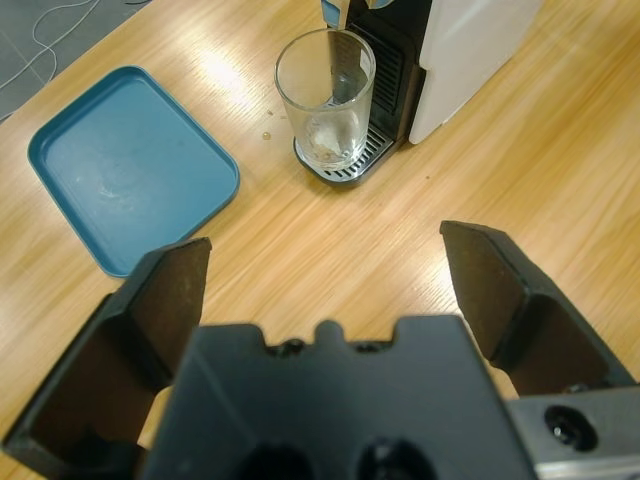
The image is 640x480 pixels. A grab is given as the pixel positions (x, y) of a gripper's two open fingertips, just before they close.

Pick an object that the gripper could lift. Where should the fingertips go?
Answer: [[179, 125], [197, 110]]

